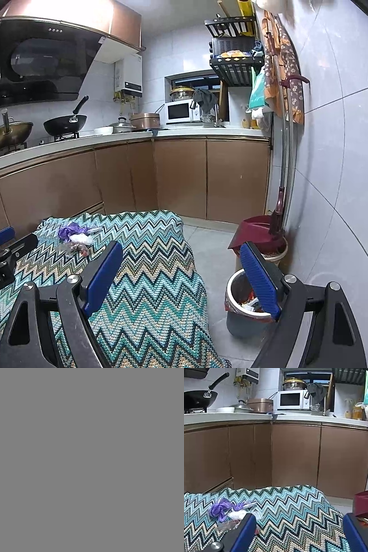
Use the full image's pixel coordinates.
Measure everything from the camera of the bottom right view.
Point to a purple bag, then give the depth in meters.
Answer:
(218, 509), 0.428 meters

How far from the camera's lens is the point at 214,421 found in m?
0.709

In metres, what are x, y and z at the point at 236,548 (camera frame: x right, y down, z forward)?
(-0.024, 0.049, 0.073)

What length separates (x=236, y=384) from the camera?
159.8cm

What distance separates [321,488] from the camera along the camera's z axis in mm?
1319

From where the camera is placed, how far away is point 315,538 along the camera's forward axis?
34.1 centimetres

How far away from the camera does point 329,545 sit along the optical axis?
311mm

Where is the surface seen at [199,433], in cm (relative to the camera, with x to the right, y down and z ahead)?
(-35.6, -12.6, 63.1)

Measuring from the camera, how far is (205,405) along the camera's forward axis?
896 mm

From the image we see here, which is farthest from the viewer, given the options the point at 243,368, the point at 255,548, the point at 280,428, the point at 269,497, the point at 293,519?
the point at 243,368

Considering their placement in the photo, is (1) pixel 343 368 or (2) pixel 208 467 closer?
(2) pixel 208 467

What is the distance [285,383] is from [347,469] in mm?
1333

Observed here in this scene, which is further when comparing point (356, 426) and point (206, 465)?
point (356, 426)

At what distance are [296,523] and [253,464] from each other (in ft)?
2.561

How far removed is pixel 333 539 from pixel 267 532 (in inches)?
6.91

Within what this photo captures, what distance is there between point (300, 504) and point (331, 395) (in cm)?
149.0

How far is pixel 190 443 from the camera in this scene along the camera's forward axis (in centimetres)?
58.9

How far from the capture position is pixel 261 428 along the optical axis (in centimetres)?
119.7
